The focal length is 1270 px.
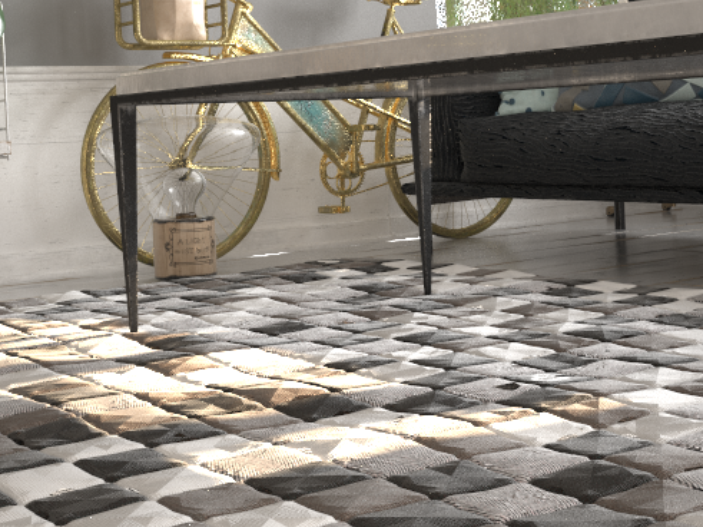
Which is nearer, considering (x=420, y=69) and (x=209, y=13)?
(x=420, y=69)

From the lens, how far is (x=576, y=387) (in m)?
1.73

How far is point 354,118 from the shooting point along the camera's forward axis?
4.19 metres

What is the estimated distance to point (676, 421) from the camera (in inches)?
60.0

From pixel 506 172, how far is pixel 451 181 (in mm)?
326

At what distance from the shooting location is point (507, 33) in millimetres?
1449

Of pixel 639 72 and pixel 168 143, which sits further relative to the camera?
pixel 168 143

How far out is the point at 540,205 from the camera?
15.3ft

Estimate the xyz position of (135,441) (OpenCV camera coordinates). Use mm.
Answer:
(-261, 214, 1575)

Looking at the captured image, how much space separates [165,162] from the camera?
3.21 m

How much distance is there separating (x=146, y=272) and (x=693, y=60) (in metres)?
2.28

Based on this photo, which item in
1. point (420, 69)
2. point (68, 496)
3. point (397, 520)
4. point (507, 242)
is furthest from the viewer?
point (507, 242)

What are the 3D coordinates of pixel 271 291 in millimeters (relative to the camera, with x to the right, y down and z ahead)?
(-184, 62, 2949)

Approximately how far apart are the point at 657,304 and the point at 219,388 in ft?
3.27

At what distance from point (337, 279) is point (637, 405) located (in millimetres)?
1543

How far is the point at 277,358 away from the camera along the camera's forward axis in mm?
2087

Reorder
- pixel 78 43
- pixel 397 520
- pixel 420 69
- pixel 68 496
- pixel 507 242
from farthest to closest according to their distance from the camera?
pixel 507 242
pixel 78 43
pixel 420 69
pixel 68 496
pixel 397 520

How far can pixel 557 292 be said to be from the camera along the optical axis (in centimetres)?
268

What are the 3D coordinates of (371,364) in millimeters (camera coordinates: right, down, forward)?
(32, 155, 1991)

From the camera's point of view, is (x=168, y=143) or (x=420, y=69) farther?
(x=168, y=143)

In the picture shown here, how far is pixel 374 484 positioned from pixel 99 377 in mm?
795

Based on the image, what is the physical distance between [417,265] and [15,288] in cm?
107

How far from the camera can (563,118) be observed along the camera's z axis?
3.29 meters
